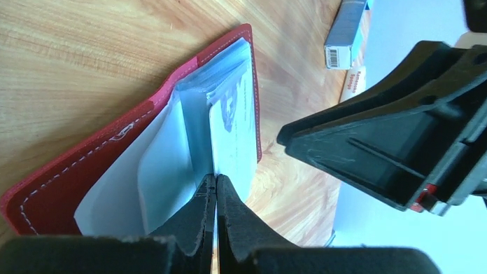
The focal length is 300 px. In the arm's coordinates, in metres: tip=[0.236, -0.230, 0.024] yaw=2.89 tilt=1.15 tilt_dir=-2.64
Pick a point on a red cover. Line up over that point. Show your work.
Red cover: pixel (40, 201)
Where the gripper would land: (182, 173)
Gap right in the image ≈ -0.076 m
Gap up in the image ≈ 0.011 m (as if seen from straight overhead; perspective puts the point's pixel below the landing spot)
Image right, in the arm's axes = (cos(yaw), sin(yaw)) = (cos(2.89), sin(2.89)) = (-0.969, 0.249)
Image up, in the arm's axes = (-sin(yaw), cos(yaw)) = (-0.249, -0.969)
Move = gap right * image right + gap up * image up = -0.076 * (-0.969, 0.249) + 0.011 * (-0.249, -0.969) = (0.071, -0.030) m
Target = tip + move = (0.236, -0.230) + (0.071, -0.030) = (0.307, -0.260) m
Distance to move = sqrt(0.071^2 + (-0.030)^2) = 0.077 m
Lined up to begin with (within 0.02 m)? 0.077 >= 0.02, so no
